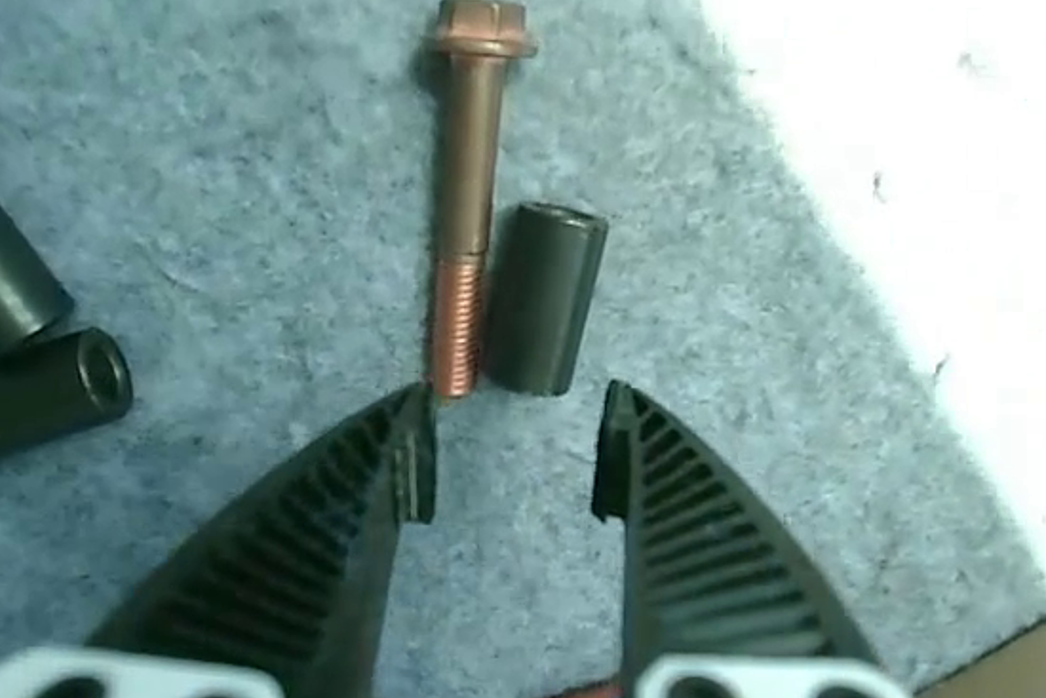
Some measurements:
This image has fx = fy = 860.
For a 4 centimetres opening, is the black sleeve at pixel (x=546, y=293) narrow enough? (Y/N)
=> Y.
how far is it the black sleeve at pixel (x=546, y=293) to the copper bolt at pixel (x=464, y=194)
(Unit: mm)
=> ~24 millimetres.
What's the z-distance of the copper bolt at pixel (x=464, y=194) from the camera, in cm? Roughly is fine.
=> ~16 centimetres.
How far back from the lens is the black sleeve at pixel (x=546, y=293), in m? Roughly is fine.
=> ~0.16 metres.
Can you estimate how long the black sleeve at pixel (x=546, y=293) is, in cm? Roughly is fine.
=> ~4 centimetres.
